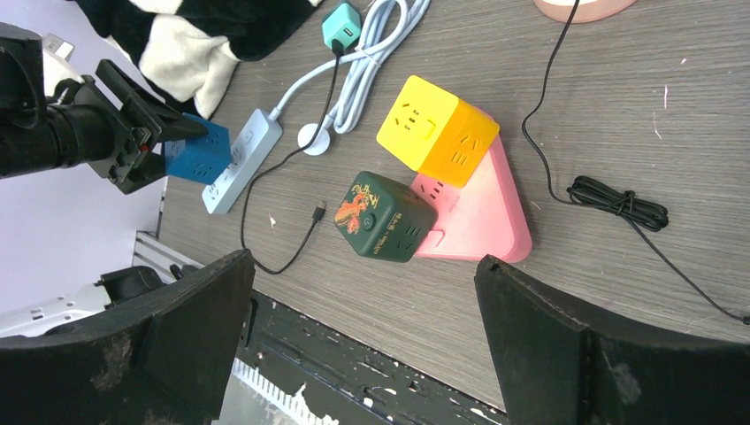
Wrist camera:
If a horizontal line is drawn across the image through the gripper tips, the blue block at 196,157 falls above it.
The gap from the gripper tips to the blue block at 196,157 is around 38 centimetres.
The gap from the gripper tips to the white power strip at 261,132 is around 40 centimetres.
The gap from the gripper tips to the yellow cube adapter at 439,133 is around 15 centimetres.
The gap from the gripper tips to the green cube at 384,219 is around 14 centimetres.
